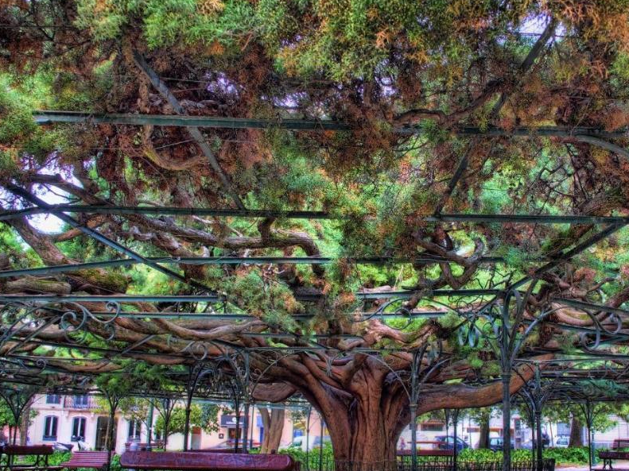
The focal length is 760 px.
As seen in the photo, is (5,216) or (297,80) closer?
(297,80)

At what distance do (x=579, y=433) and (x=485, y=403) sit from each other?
93.2ft

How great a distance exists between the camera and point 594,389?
61.6 feet

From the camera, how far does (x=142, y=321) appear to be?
10.6 meters

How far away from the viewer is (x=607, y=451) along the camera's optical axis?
777 inches

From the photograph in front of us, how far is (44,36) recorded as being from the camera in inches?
151

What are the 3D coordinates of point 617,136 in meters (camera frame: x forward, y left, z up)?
(4.19, -1.71, 0.56)

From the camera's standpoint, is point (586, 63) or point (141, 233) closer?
point (586, 63)

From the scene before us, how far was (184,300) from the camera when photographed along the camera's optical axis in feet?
27.0

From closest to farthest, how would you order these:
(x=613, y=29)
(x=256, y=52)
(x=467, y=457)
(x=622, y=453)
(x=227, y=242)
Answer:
(x=613, y=29), (x=256, y=52), (x=227, y=242), (x=622, y=453), (x=467, y=457)

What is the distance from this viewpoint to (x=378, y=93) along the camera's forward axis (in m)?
3.93

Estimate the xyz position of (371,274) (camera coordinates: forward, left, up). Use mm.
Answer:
(9841, -744, -503)

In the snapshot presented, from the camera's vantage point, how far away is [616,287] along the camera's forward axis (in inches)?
337

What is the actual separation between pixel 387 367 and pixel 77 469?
13.7 m

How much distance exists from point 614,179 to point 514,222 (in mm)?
796

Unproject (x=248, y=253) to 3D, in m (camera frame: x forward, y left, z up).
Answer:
(7.96, 0.67, -0.19)

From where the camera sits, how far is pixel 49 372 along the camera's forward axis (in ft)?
49.1

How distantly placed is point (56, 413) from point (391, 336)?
4383 centimetres

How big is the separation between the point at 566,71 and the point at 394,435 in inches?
416

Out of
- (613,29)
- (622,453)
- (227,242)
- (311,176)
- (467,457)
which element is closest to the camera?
(613,29)

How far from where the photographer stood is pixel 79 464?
22054mm

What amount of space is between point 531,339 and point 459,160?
21.1 ft

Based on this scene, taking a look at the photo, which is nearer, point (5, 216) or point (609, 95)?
point (609, 95)
